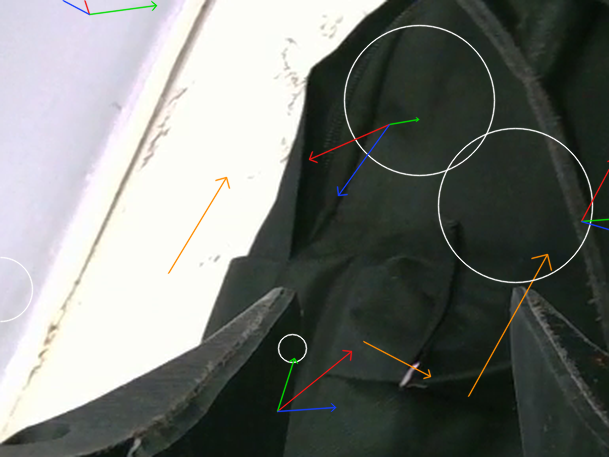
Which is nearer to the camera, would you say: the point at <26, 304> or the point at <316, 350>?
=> the point at <316, 350>
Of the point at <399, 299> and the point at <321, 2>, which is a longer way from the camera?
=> the point at <321, 2>
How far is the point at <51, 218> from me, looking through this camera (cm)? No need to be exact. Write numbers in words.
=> forty-four centimetres
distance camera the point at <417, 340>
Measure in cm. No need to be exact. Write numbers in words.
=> twenty centimetres
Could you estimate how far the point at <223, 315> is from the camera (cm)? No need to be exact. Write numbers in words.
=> twenty-seven centimetres
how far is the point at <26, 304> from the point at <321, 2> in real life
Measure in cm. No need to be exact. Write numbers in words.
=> twenty-five centimetres
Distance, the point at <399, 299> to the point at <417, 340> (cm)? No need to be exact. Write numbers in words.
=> two centimetres
